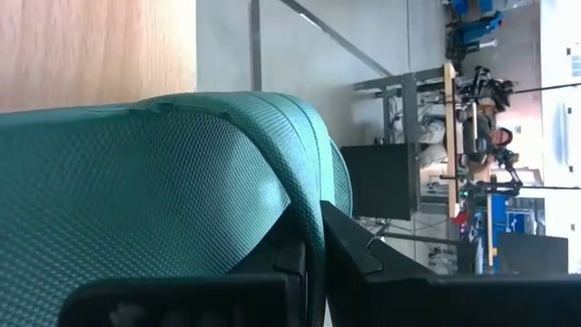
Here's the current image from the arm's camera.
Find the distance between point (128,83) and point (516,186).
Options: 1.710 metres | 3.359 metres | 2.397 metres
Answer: 3.359 metres
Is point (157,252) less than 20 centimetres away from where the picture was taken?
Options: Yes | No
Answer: Yes
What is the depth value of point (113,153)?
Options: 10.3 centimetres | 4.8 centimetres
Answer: 10.3 centimetres
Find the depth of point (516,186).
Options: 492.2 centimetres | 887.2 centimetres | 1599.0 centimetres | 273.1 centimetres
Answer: 273.1 centimetres
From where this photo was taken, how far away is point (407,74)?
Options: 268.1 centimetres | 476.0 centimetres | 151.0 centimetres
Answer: 268.1 centimetres
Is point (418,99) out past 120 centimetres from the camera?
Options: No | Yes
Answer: Yes
